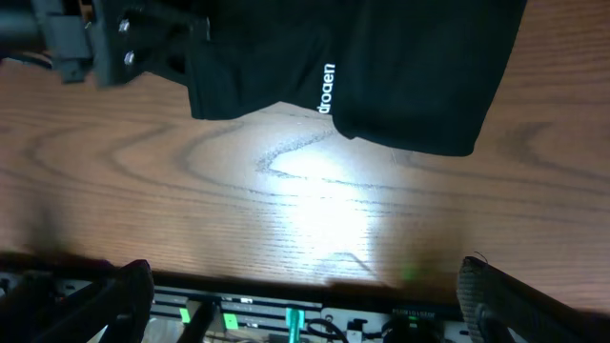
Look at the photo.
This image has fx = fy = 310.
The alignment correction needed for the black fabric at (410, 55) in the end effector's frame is 8.7cm right and 5.2cm up.
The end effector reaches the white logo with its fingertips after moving 2.2cm right, 4.1cm up and 20.9cm forward.
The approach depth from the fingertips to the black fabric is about 19.5cm.
